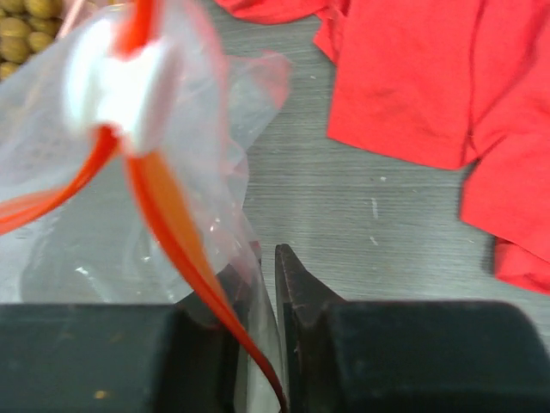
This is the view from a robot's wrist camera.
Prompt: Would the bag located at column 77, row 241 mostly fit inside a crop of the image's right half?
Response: No

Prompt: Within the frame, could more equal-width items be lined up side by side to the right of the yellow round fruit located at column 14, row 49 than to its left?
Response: Yes

